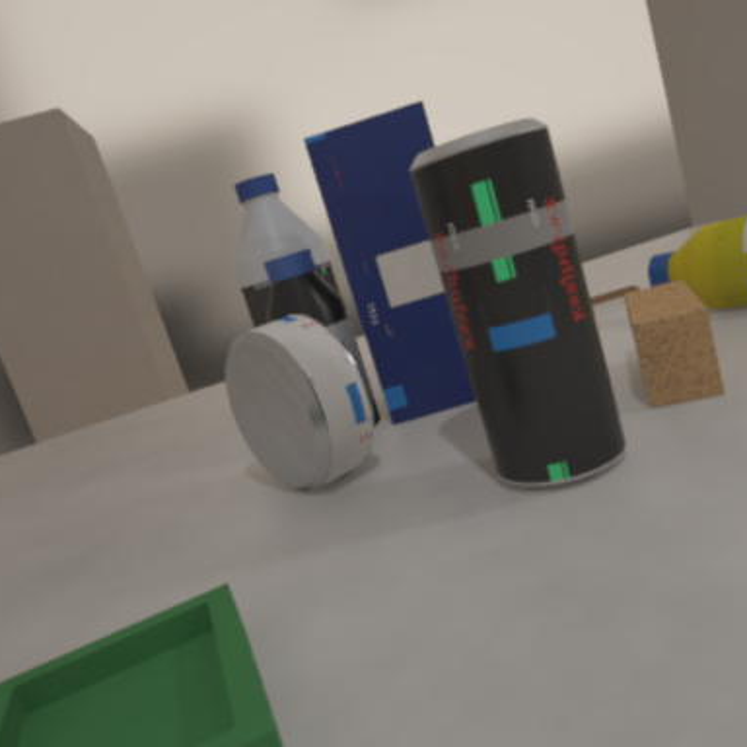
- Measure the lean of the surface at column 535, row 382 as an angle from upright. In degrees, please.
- 0°
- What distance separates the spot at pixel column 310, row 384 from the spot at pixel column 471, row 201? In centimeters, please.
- 11 cm
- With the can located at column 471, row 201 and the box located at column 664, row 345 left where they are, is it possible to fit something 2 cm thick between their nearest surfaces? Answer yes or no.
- Yes
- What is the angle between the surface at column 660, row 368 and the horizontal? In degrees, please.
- 90°
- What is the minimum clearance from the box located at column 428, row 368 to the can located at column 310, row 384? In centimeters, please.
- 5 cm
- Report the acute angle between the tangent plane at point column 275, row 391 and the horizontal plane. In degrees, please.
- 90°
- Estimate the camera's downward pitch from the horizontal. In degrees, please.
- 11°
